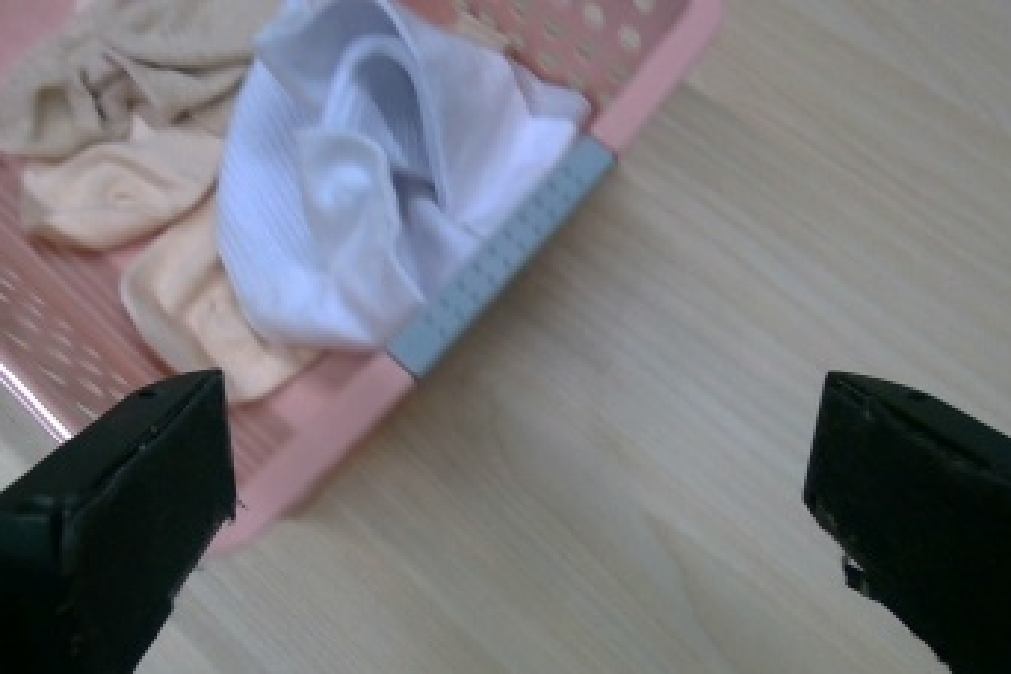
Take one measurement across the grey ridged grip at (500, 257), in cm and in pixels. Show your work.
Real size: about 7.6 cm
Opposite edges: (403, 364), (601, 148)
Apparent size = sqrt((601 - 403)^2 + (364 - 148)^2) = 293 px
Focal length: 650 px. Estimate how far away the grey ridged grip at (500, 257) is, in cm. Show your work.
Depth = focal length * real size / apparent size = 650 * 7.6 / 293 = 16.9 cm
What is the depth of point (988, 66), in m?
0.273
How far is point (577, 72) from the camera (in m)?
0.240
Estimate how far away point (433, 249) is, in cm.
20.4
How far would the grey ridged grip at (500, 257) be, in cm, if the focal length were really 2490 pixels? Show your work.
Depth = focal length * real size / apparent size = 2490 * 7.6 / 293 = 64.6 cm
